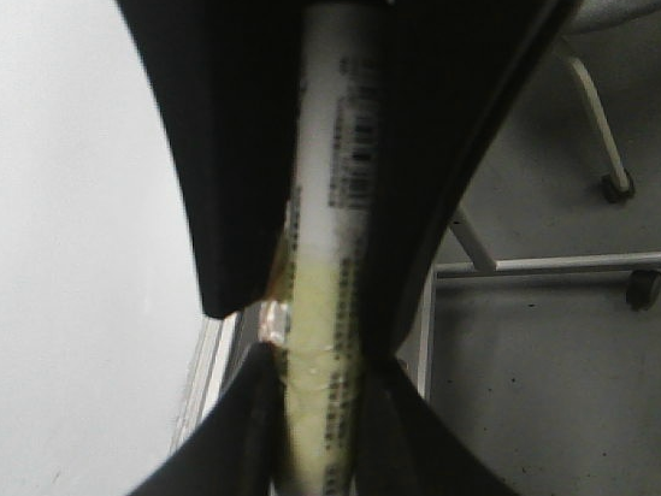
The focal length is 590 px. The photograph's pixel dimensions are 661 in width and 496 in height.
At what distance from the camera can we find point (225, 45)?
0.09m

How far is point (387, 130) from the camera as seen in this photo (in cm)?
9.0

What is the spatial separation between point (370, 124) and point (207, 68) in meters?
0.03

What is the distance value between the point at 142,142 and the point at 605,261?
968 millimetres

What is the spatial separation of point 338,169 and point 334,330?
26 millimetres

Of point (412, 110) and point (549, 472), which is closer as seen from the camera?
point (412, 110)

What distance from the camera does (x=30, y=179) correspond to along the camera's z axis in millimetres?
326

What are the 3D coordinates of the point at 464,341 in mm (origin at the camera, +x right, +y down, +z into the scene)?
(261, 181, 1176)

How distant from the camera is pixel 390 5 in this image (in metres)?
0.09

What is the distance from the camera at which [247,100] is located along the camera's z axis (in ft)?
0.31

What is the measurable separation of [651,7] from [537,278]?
1.741 feet

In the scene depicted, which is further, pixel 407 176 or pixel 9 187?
pixel 9 187

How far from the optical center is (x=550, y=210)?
121.3cm

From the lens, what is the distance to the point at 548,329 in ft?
3.66

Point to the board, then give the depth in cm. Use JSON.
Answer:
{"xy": [45, 258], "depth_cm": 31.5}

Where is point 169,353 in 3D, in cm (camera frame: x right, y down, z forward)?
(-8.5, 5.6, 31.7)

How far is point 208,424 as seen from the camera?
8.4cm

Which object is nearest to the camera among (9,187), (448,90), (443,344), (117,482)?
(448,90)
